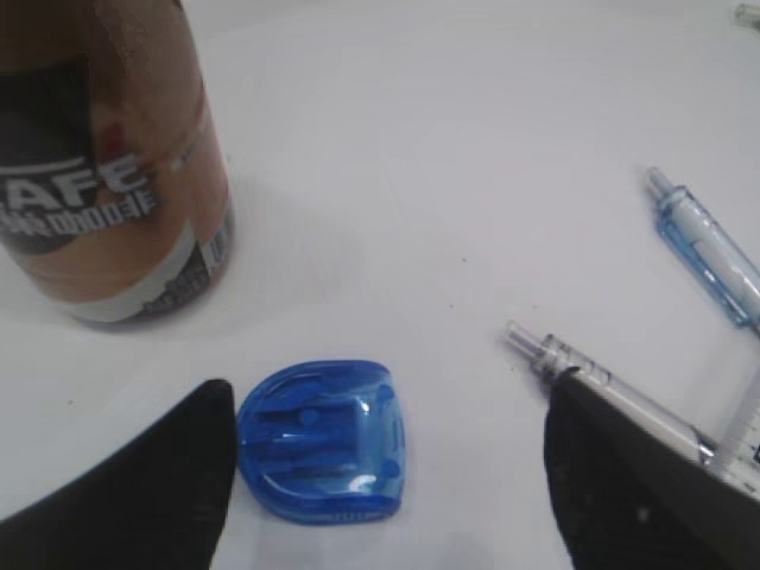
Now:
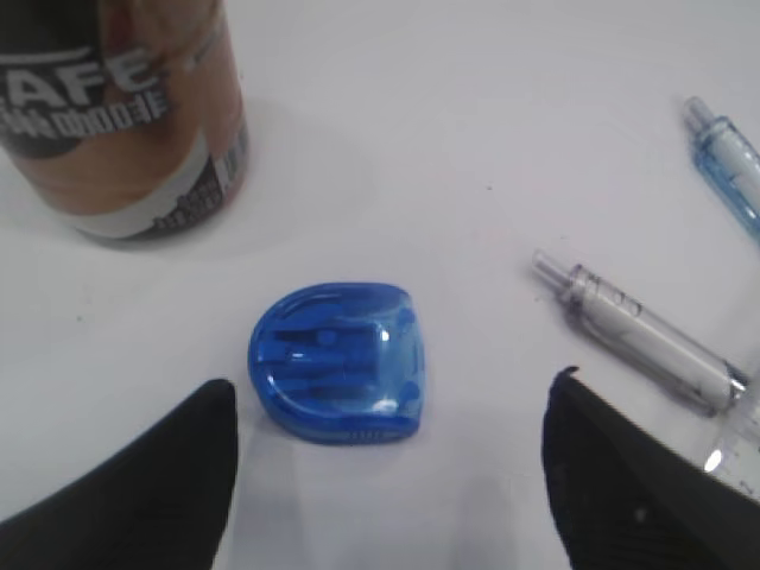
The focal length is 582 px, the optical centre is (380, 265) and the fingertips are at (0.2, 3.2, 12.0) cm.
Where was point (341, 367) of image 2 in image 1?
[323, 446]
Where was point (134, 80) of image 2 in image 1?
[125, 181]
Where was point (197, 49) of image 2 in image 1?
[183, 150]
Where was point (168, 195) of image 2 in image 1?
[156, 281]
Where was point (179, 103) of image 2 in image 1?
[167, 199]
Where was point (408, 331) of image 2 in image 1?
[387, 407]
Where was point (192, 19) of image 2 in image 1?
[178, 125]
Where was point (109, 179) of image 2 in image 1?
[101, 270]
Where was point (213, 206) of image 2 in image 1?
[200, 287]
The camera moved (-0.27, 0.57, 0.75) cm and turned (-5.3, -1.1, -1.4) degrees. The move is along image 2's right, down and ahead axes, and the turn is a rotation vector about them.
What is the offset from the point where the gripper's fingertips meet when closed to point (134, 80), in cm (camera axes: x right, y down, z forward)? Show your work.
Same point in image 1: (125, 181)
Lens distortion: small
Corrected for the turn = (125, 181) rotated by (5.3, 1.1, 1.4) degrees = (136, 120)
Parallax in y = 120 - 80 = 40 px
Pixels from centre = 120 - 265 = -145 px
Depth = (focal length × move down - pixels from centre × move ahead) / parallax = (582 × 0.57 - (-145) × 0.75) / 40 = (331.74 - (-108.75)) / 40 = 440.49 / 40 = 11.0 cm
Right of the camera = (x - centre x) × depth / focal length = (134 - 380) × 11.0 / 582 = -4.6 cm
Down from the camera = (y - centre y) × depth / focal length = (80 - 265) × 11.0 / 582 = -3.5 cm
From the fingertips = (right, down, depth) - fingertips = (-4.6, -3.5, 11.0) - (0.2, 3.2, 12.0) = (-4.8, -6.7, -1.0) cm
Between the fingers? no
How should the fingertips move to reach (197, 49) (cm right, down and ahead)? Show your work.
Same point in image 1: (183, 150)
Lens distortion: small
Corrected for the turn = (183, 150) rotated by (5.3, 1.1, 1.4) degrees = (195, 89)
Parallax in y = 89 - 49 = 40 px
Pixels from centre = 89 - 265 = -176 px
Depth = (focal length × move down - pixels from centre × move ahead) / parallax = (582 × 0.57 - (-176) × 0.75) / 40 = (331.74 - (-132)) / 40 = 463.74 / 40 = 11.6 cm
Right of the camera = (x - centre x) × depth / focal length = (197 - 380) × 11.6 / 582 = -3.6 cm
Down from the camera = (y - centre y) × depth / focal length = (49 - 265) × 11.6 / 582 = -4.3 cm
From the fingertips = (right, down, depth) - fingertips = (-3.6, -4.3, 11.6) - (0.2, 3.2, 12.0) = (-3.8, -7.5, -0.4) cm
Between the fingers? no
